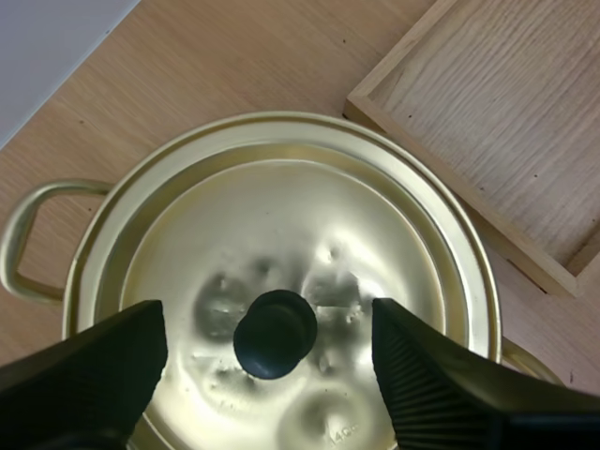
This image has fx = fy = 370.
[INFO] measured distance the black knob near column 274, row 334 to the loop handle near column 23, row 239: 102 mm
